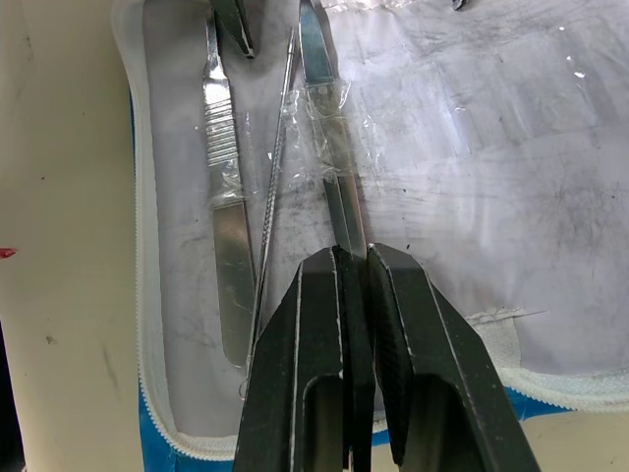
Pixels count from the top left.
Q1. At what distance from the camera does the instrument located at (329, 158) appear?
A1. around 11.6 cm

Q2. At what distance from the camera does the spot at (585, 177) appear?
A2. around 11.4 cm

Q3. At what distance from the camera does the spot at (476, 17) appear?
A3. around 13.1 cm

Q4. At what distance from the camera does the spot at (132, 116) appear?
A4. around 12.8 cm

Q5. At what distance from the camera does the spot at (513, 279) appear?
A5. around 10.4 cm

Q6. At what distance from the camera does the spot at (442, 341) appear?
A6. around 6.3 cm

